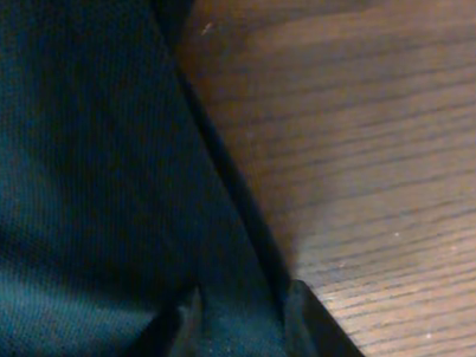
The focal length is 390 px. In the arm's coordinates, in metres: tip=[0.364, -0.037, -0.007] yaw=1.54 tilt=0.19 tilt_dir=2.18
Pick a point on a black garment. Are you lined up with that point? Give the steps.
Black garment: pixel (77, 267)
Spot straight below the gripper: (242, 309)
Gap right in the image: about -0.038 m
Gap up in the image: about 0.015 m
Image right, in the arm's axes = (cos(yaw), sin(yaw)) = (cos(1.54), sin(1.54)) = (0.031, 1.000)
Image up, in the arm's axes = (-sin(yaw), cos(yaw)) = (-1.000, 0.031)
Move = gap right * image right + gap up * image up = -0.038 * (0.031, 1.000) + 0.015 * (-1.000, 0.031) = (-0.016, -0.038) m
Target = tip + move = (0.364, -0.037) + (-0.016, -0.038) = (0.348, -0.075) m
Distance to move = sqrt((-0.016)^2 + (-0.038)^2) = 0.041 m
Lined up (within 0.02 m)? 0.041 >= 0.02, so no
